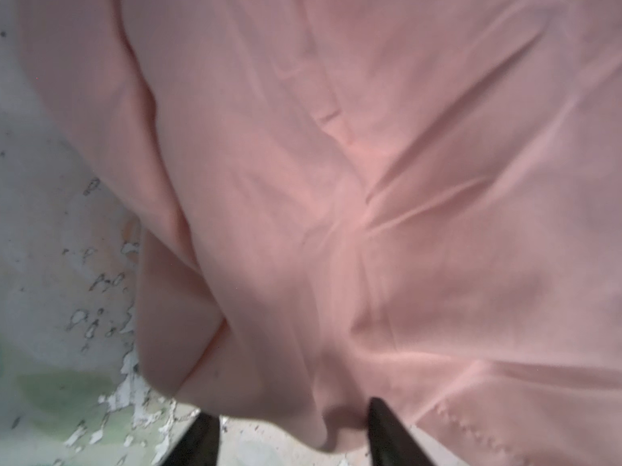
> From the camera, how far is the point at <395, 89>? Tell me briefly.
About 10.1 centimetres from the camera.
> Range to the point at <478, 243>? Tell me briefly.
10.6 centimetres, roughly.
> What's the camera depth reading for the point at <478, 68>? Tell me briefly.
Around 10.1 centimetres.
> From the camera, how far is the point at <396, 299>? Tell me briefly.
Estimated at 11.1 centimetres.
